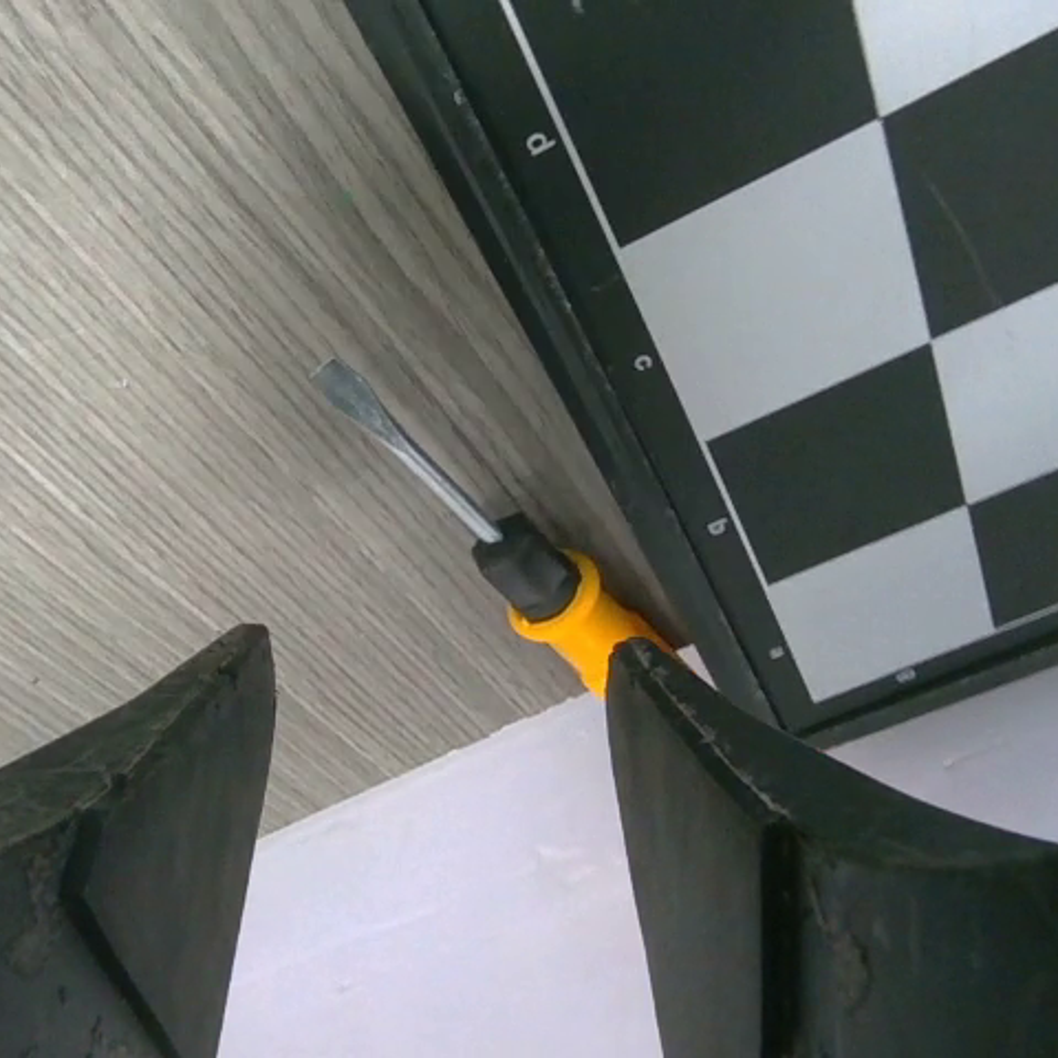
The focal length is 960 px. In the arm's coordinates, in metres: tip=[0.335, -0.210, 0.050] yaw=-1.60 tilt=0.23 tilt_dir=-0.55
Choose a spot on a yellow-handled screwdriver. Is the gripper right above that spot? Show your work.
Yellow-handled screwdriver: pixel (567, 616)
Spot straight below the gripper: (416, 517)
Gap right in the picture ≈ 0.025 m
Gap up in the picture ≈ -0.012 m
Picture right, in the arm's axes = (cos(yaw), sin(yaw)) = (cos(-1.60), sin(-1.60)) = (-0.029, -1.000)
Picture up, in the arm's axes = (-sin(yaw), cos(yaw)) = (1.000, -0.029)
Move = gap right × picture right + gap up × picture up = 0.025 × (-0.029, -1.000) + (-0.012) × (1.000, -0.029) = (-0.013, -0.025) m
New position = tip + move = (0.335, -0.210) + (-0.013, -0.025) = (0.322, -0.235) m
Length of the move = √((-0.013)² + (-0.025)²) = 0.028 m
Lined up (within 0.02 m)? 0.028 ≥ 0.02, so no
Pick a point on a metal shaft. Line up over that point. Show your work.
Metal shaft: pixel (347, 386)
Spot straight below the gripper: (416, 517)
Gap right in the picture ≈ -0.011 m
Gap up in the picture ≈ 0.031 m
Picture right, in the arm's axes = (cos(yaw), sin(yaw)) = (cos(-1.60), sin(-1.60)) = (-0.029, -1.000)
Picture up, in the arm's axes = (-sin(yaw), cos(yaw)) = (1.000, -0.029)
Move = gap right × picture right + gap up × picture up = -0.011 × (-0.029, -1.000) + 0.031 × (1.000, -0.029) = (0.031, 0.010) m
New position = tip + move = (0.335, -0.210) + (0.031, 0.010) = (0.366, -0.200) m
Length of the move = √(0.031² + 0.010²) = 0.033 m
Lined up before the move (within 0.02 m)? 0.033 ≥ 0.02, so no
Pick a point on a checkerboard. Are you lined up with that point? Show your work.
Checkerboard: pixel (1001, 225)
Spot straight below the gripper: (416, 517)
Gap right in the picture ≈ 0.077 m
Gap up in the picture ≈ 0.061 m
Picture right, in the arm's axes = (cos(yaw), sin(yaw)) = (cos(-1.60), sin(-1.60)) = (-0.029, -1.000)
Picture up, in the arm's axes = (-sin(yaw), cos(yaw)) = (1.000, -0.029)
Move = gap right × picture right + gap up × picture up = 0.077 × (-0.029, -1.000) + 0.061 × (1.000, -0.029) = (0.059, -0.079) m
New position = tip + move = (0.335, -0.210) + (0.059, -0.079) = (0.394, -0.289) m
Length of the move = √(0.059² + (-0.079)²) = 0.099 m
Lined up (within 0.02 m)? 0.099 ≥ 0.02, so no
